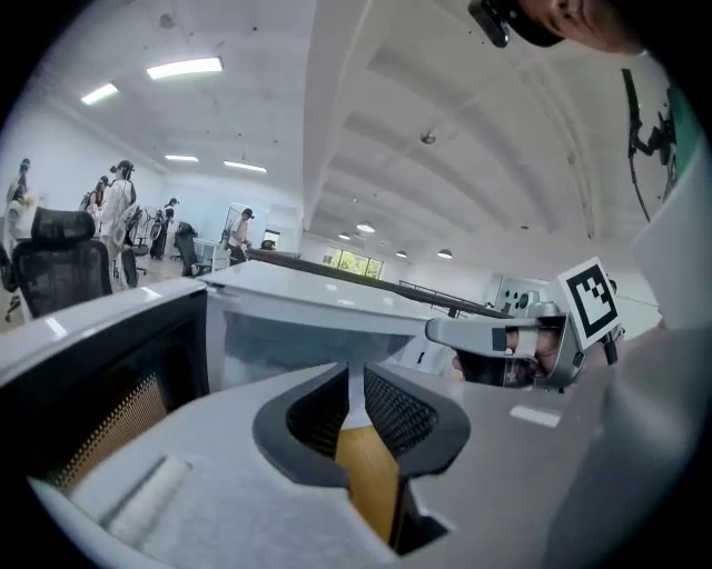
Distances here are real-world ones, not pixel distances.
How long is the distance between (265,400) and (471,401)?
0.09m

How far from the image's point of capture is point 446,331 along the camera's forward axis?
0.16 m

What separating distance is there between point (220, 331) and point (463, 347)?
9.79 inches

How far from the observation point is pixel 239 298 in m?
0.16

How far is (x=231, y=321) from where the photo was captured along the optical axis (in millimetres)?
166

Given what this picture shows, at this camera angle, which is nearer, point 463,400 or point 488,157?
point 463,400

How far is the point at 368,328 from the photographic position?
0.23 m

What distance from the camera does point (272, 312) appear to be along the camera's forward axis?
0.17 m

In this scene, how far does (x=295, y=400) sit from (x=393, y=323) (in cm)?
19.7

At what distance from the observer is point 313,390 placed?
0.07 meters

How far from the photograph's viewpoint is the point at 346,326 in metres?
0.21

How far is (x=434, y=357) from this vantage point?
282mm

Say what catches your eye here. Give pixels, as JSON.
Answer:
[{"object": "microwave", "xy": [300, 295]}]

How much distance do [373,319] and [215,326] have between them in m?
0.19

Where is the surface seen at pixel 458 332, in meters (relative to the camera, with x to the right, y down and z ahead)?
(0.100, 0.050, 0.149)

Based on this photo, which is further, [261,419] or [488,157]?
[488,157]

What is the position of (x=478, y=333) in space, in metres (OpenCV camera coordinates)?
(0.115, 0.049, 0.136)

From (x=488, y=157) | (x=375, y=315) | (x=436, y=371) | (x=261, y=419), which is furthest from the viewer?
(x=488, y=157)
